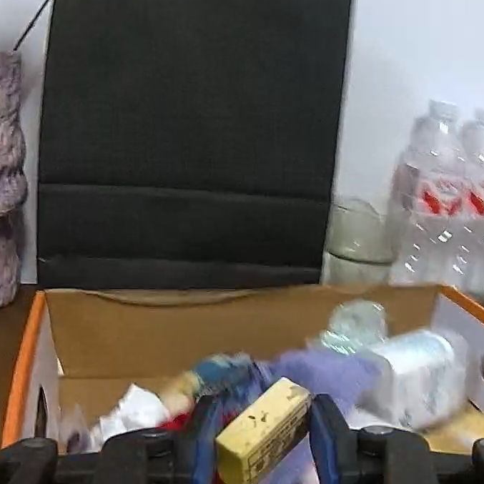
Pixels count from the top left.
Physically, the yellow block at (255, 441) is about 3.5 cm in length.
